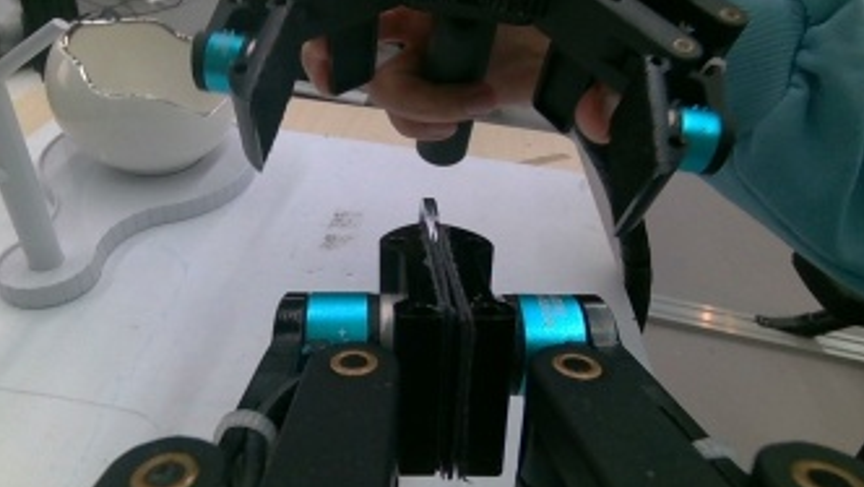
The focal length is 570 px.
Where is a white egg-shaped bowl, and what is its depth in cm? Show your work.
Location: (139, 121)
Endpoints: (82, 22), (182, 168)
Apparent size = √((182 - 82)² + (168 - 22)²) = 177 px
Physical size ≈ 12.3 cm
Distance = focal length × physical size / apparent size = 570 × 12.3 / 177 = 39.6 cm
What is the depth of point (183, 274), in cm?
37.4
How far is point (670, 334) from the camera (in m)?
1.307
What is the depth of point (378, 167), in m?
0.508
